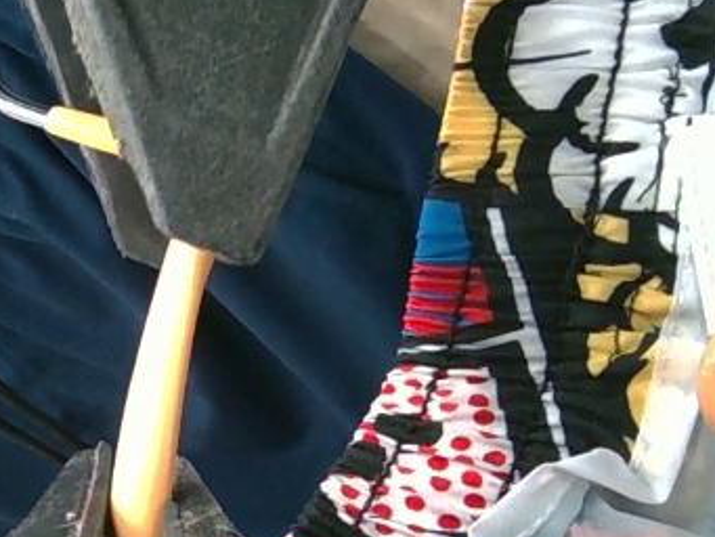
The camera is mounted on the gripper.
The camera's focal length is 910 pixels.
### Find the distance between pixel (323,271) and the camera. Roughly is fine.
0.37 metres

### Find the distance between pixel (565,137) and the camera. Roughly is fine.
0.18 metres

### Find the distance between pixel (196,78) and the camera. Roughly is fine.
0.10 metres

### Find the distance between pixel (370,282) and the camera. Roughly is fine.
0.37 metres

